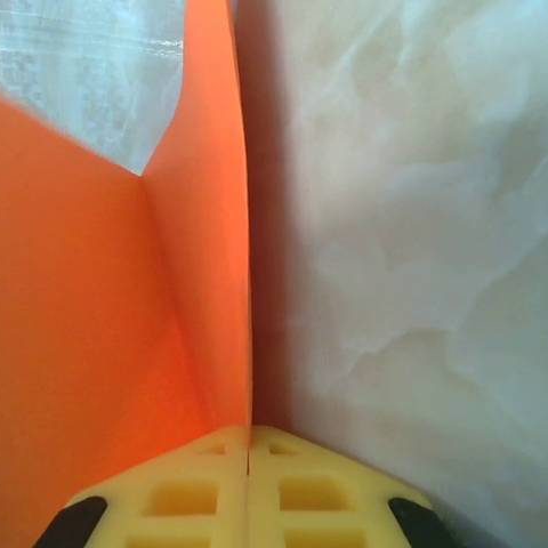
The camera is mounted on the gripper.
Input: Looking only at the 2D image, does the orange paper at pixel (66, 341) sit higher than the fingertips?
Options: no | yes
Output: yes
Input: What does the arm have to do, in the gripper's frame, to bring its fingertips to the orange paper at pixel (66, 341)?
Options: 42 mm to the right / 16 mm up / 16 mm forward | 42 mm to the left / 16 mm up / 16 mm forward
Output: 42 mm to the left / 16 mm up / 16 mm forward
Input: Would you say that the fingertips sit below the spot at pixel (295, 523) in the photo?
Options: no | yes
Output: no
